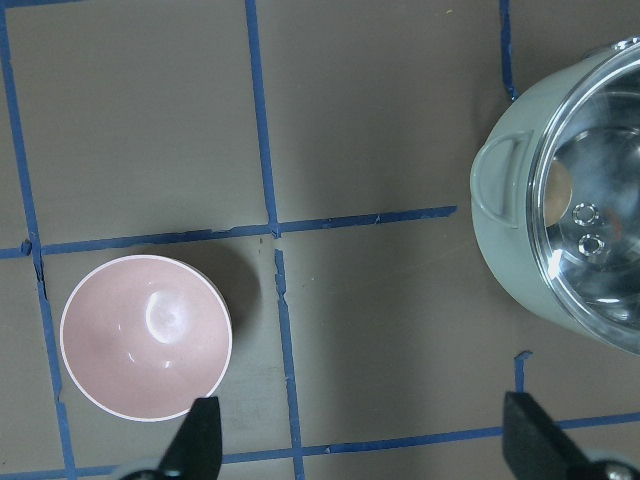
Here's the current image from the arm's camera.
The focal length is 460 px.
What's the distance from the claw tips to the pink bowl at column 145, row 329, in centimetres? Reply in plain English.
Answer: The gap between the jaw tips and the pink bowl at column 145, row 329 is about 35.8 centimetres.
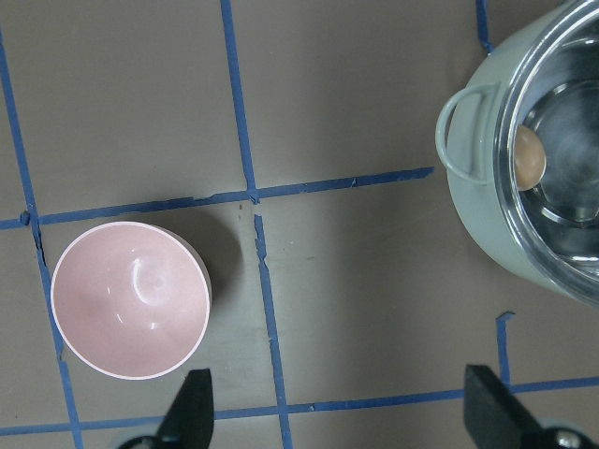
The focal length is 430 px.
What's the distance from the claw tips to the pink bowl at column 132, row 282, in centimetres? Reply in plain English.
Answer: The gap between the jaw tips and the pink bowl at column 132, row 282 is about 35.3 centimetres.
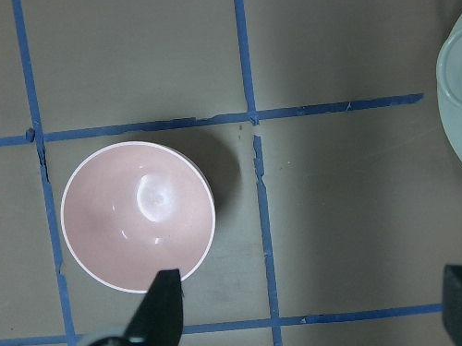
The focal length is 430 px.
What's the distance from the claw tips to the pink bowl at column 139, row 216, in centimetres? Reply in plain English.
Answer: The gap between the jaw tips and the pink bowl at column 139, row 216 is about 35.3 centimetres.
